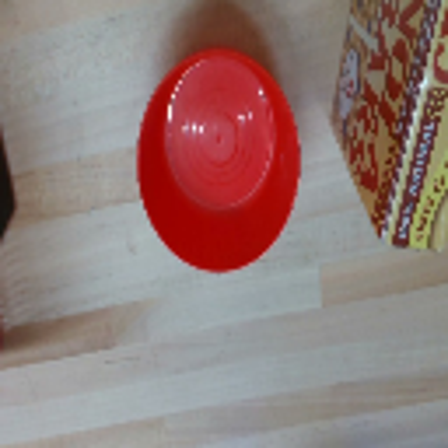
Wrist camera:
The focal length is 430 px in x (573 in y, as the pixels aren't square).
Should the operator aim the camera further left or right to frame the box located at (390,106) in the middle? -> right
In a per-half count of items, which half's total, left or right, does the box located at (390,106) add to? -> right
